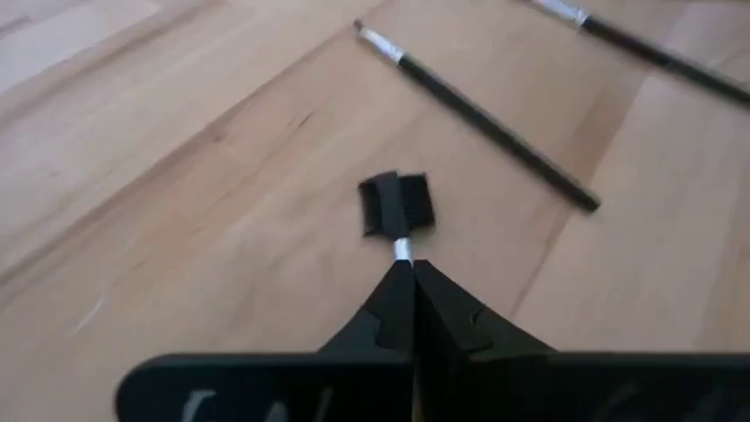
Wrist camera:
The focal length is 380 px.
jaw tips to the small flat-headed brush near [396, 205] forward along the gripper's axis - 27 mm
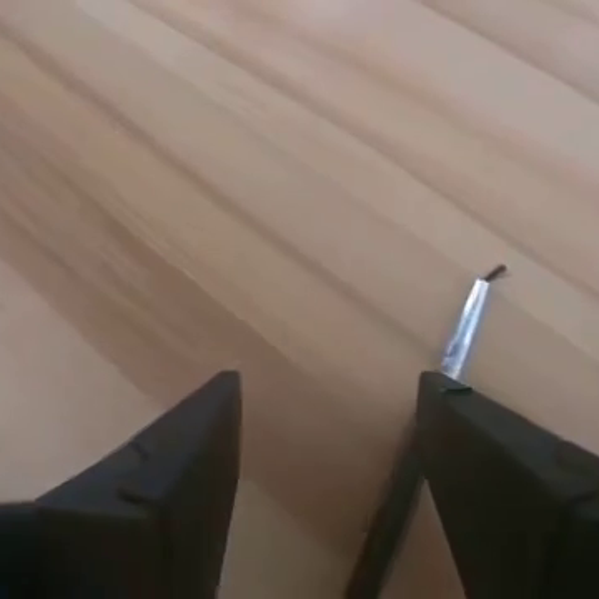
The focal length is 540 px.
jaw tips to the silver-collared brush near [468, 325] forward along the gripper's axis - 24 mm
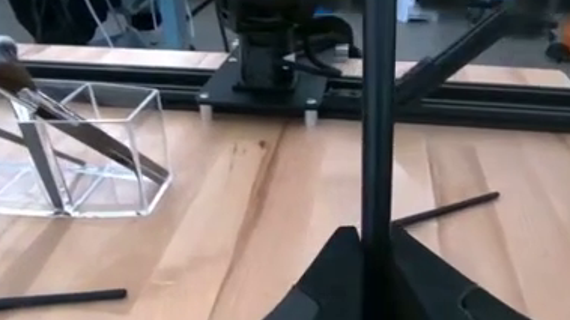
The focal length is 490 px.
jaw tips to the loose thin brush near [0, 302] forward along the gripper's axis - 140 mm
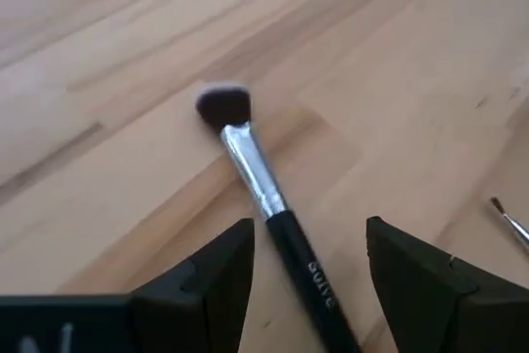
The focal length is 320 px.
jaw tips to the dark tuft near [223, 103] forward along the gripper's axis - 53 mm
